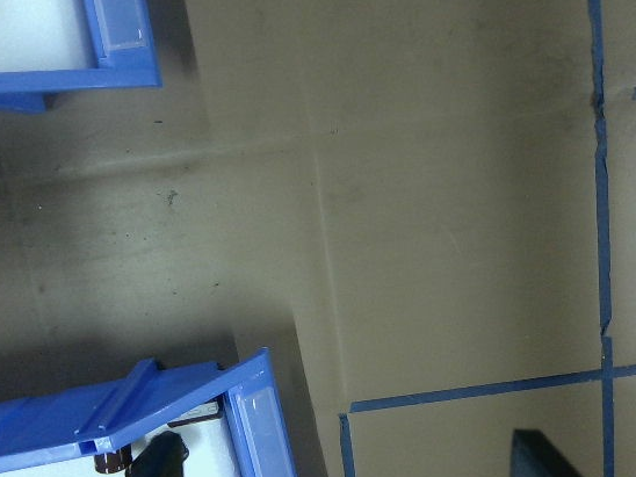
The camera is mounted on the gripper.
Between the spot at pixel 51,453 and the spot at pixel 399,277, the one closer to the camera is the spot at pixel 51,453.
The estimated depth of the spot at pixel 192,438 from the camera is 454 mm.
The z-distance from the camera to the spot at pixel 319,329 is 467 mm.
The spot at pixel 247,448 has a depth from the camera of 420 mm.
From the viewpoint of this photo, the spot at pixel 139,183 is 441 mm away.
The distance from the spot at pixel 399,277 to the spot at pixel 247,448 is 187 mm.
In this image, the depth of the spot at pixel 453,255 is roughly 459 mm.
